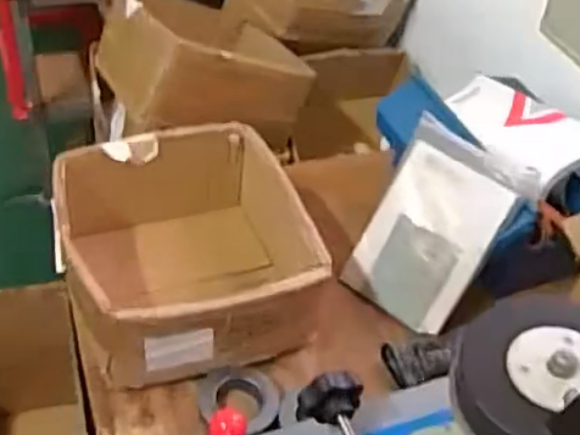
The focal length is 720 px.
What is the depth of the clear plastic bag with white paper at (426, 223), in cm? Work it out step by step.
Edge pixels: (484, 150), (390, 316)
True size: about 28.4 cm
Apparent size = sqrt((484 - 390)^2 + (316 - 150)^2) = 191 px
Depth = focal length * true size / apparent size = 720 * 28.4 / 191 = 107.1 cm
